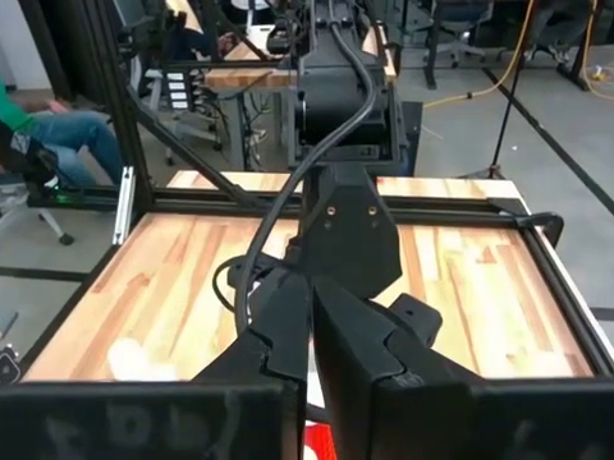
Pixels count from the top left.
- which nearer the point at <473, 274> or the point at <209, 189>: the point at <473, 274>
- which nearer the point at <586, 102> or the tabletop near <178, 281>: the tabletop near <178, 281>
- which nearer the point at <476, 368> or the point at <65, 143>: the point at <476, 368>
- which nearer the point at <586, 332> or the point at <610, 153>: the point at <586, 332>
